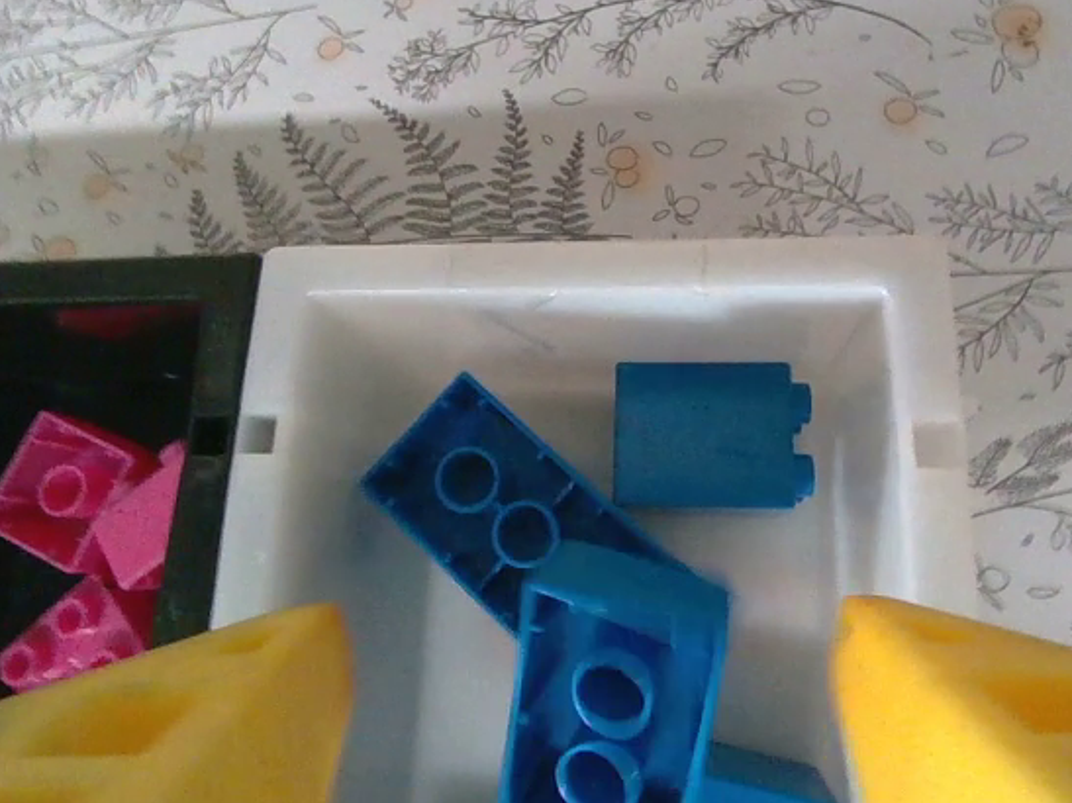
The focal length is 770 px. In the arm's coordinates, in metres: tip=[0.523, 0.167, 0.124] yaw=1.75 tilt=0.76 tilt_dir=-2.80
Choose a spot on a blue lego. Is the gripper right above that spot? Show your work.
Blue lego: at (622, 631)
Where the gripper would land: (625, 625)
Error right in the picture ≈ -0.001 m
Error up in the picture ≈ -0.001 m
Picture right, in the arm's axes = (cos(yaw), sin(yaw)) = (cos(1.75), sin(1.75)) = (-0.178, 0.984)
Picture up, in the arm's axes = (-sin(yaw), cos(yaw)) = (-0.984, -0.178)
Move = error right × picture right + error up × picture up = -0.001 × (-0.178, 0.984) + (-0.001) × (-0.984, -0.178) = (0.001, -0.001) m
Goal = tip + move = (0.523, 0.167) + (0.001, -0.001) = (0.524, 0.166) m
Length of the move = √(0.001² + (-0.001)²) = 0.001 m
Lined up (within 0.02 m)? 0.001 < 0.02, so yes
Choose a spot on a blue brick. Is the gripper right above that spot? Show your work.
Blue brick: at (469, 480)
Where the gripper would land: (625, 625)
Error right in the picture ≈ -0.033 m
Error up in the picture ≈ 0.028 m
Picture right, in the arm's axes = (cos(yaw), sin(yaw)) = (cos(1.75), sin(1.75)) = (-0.178, 0.984)
Picture up, in the arm's axes = (-sin(yaw), cos(yaw)) = (-0.984, -0.178)
Move = error right × picture right + error up × picture up = -0.033 × (-0.178, 0.984) + 0.028 × (-0.984, -0.178) = (-0.022, -0.037) m
Goal = tip + move = (0.523, 0.167) + (-0.022, -0.037) = (0.501, 0.130) m
Length of the move = √((-0.022)² + (-0.037)²) = 0.043 m
Lined up (within 0.02 m)? 0.043 ≥ 0.02, so no
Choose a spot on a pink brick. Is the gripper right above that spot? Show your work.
Pink brick: at (95, 627)
Where the gripper would land: (625, 625)
Error right in the picture ≈ -0.135 m
Error up in the picture ≈ -0.001 m
Picture right, in the arm's axes = (cos(yaw), sin(yaw)) = (cos(1.75), sin(1.75)) = (-0.178, 0.984)
Picture up, in the arm's axes = (-sin(yaw), cos(yaw)) = (-0.984, -0.178)
Move = error right × picture right + error up × picture up = -0.135 × (-0.178, 0.984) + (-0.001) × (-0.984, -0.178) = (0.025, -0.133) m
Goal = tip + move = (0.523, 0.167) + (0.025, -0.133) = (0.548, 0.034) m
Length of the move = √(0.025² + (-0.133)²) = 0.135 m
Lined up (within 0.02 m)? 0.135 ≥ 0.02, so no
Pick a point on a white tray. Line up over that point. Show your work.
White tray: at (365, 330)
Where the gripper would land: (625, 625)
Error right in the picture ≈ -0.048 m
Error up in the picture ≈ 0.055 m
Picture right, in the arm's axes = (cos(yaw), sin(yaw)) = (cos(1.75), sin(1.75)) = (-0.178, 0.984)
Picture up, in the arm's axes = (-sin(yaw), cos(yaw)) = (-0.984, -0.178)
Move = error right × picture right + error up × picture up = -0.048 × (-0.178, 0.984) + 0.055 × (-0.984, -0.178) = (-0.046, -0.057) m
Goal = tip + move = (0.523, 0.167) + (-0.046, -0.057) = (0.477, 0.110) m
Length of the move = √((-0.046)² + (-0.057)²) = 0.073 m
Lined up before the move (within 0.02 m)? 0.073 ≥ 0.02, so no
